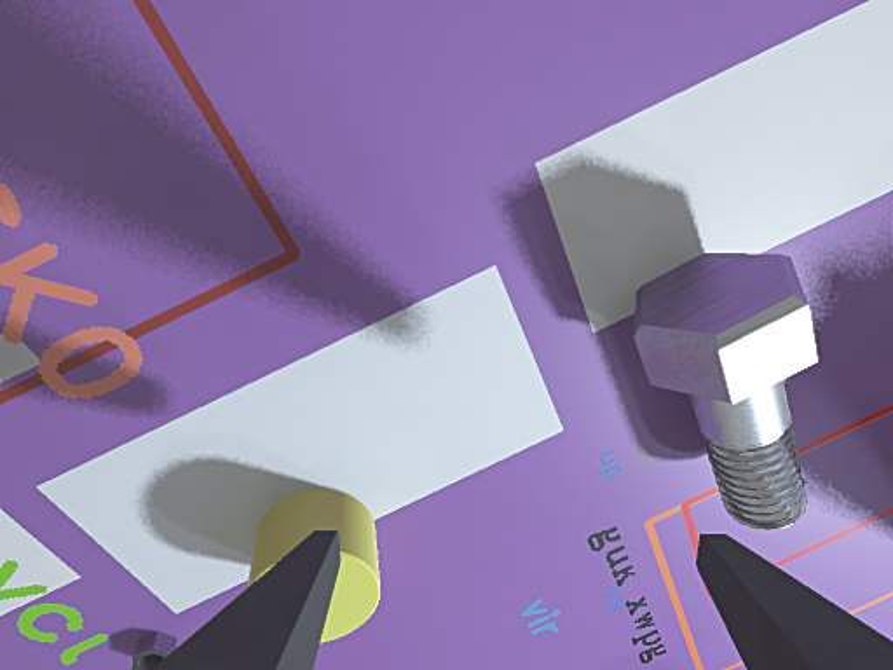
what in-plane offset gets the end effector aligned with the cylinder in the wrist cam view
a. right 3 centimetres and down 1 centimetre b. left 3 centimetres and down 1 centimetre
b. left 3 centimetres and down 1 centimetre
Is the nut further left than the gripper is?
a. Yes b. No
a. Yes
left/right distance from the fingertips to the bolt
a. left 4 centimetres b. right 4 centimetres
b. right 4 centimetres
fingertips to the nut, forward component along the gripper's axis only?
a. 2 centimetres b. 1 centimetre
a. 2 centimetres
camera to the cylinder distance pls
a. 90 centimetres b. 46 centimetres c. 12 centimetres d. 24 centimetres
c. 12 centimetres
gap between jaw tips and pixel [647, 480]?
a. 4 centimetres b. 12 centimetres c. 7 centimetres d. 20 centimetres
c. 7 centimetres
Quick one: lateral offset from the jaws to pixel [722, 32]?
a. right 4 centimetres b. left 4 centimetres
a. right 4 centimetres
Robot self-check: advance 5 centimetres in gripper direction; still short of pixel [490, 0]?
a. No b. Yes
a. No
